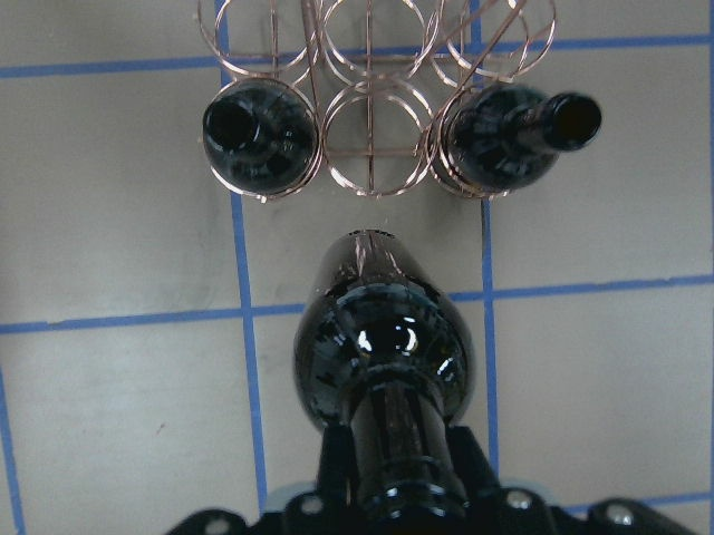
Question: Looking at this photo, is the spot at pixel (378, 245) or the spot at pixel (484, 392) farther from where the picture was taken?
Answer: The spot at pixel (484, 392) sits farther back.

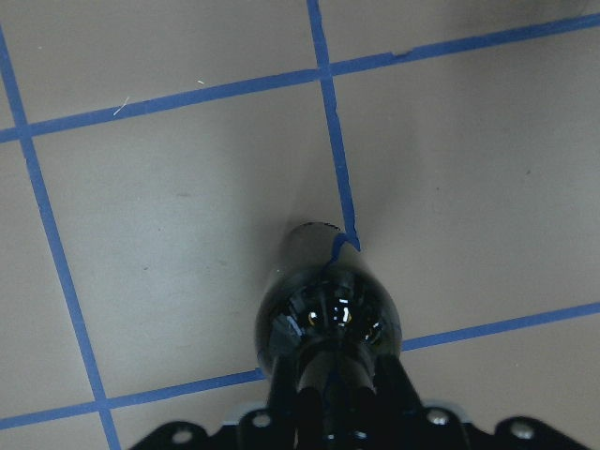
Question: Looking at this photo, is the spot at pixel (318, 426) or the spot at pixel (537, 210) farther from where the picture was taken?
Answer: The spot at pixel (537, 210) sits farther back.

